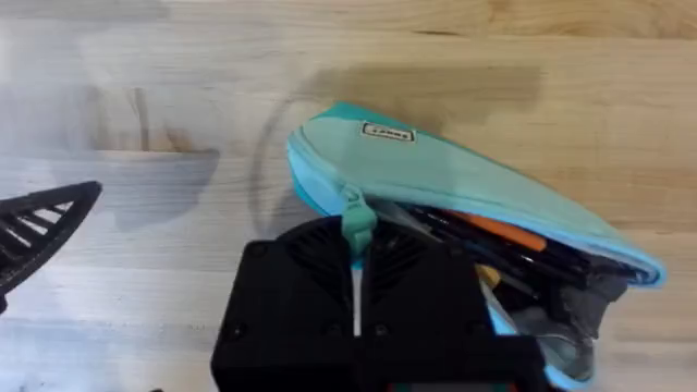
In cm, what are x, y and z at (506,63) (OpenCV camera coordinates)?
(10.9, -9.0, 28.3)

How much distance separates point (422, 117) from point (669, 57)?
179 mm

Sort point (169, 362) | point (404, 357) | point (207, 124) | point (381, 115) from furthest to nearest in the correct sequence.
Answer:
point (169, 362) > point (207, 124) > point (381, 115) > point (404, 357)

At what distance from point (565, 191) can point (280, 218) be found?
0.702ft

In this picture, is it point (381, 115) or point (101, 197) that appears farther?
point (101, 197)

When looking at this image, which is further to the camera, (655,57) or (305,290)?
(655,57)

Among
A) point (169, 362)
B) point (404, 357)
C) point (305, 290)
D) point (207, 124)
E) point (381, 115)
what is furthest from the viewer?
point (169, 362)

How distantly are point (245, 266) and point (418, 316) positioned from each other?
0.065 meters

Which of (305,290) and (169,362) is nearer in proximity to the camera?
(305,290)

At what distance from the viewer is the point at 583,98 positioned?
0.939ft

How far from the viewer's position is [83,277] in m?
0.309

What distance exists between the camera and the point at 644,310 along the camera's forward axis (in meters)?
0.310

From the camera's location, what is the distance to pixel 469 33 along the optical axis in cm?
28.0

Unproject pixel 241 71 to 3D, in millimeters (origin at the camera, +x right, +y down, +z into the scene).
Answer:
(-80, -85, 285)

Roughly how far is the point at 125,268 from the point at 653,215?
0.404m

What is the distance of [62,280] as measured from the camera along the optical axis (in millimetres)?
309

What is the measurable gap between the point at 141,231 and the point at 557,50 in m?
0.333

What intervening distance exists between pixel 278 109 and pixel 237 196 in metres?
0.072

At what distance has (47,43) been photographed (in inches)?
11.12

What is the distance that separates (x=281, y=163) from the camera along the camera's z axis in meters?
0.295

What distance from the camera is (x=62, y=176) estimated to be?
297 mm

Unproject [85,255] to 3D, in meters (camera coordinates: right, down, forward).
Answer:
(-0.206, 0.050, 0.306)

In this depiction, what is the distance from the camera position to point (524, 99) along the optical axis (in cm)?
28.7
